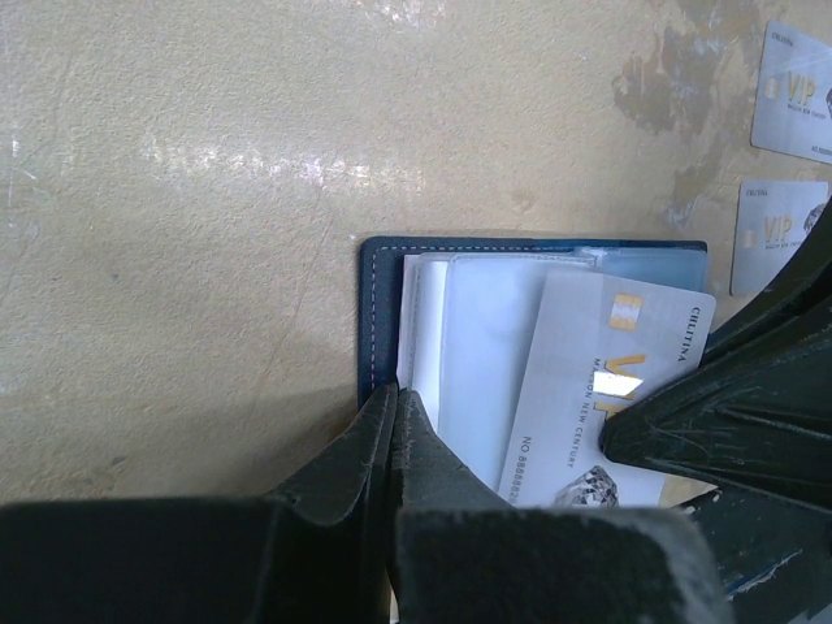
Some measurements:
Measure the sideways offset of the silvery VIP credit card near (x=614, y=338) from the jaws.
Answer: Right 69 mm
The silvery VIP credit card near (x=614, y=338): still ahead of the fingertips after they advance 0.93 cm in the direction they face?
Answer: Yes
